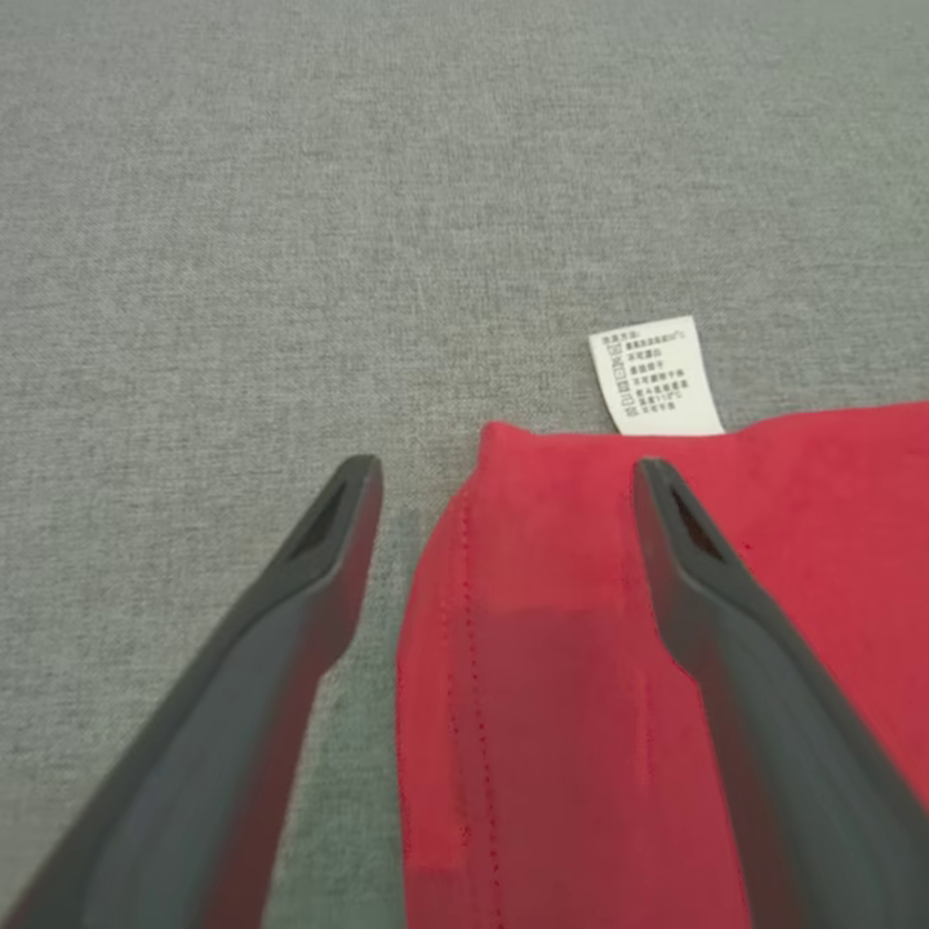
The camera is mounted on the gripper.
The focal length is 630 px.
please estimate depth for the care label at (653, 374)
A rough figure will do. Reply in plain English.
The depth of the care label at (653, 374) is 6 in.
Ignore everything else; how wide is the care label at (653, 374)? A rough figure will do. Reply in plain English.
A grasp on the care label at (653, 374) requires a jaw opening of about 1 in.
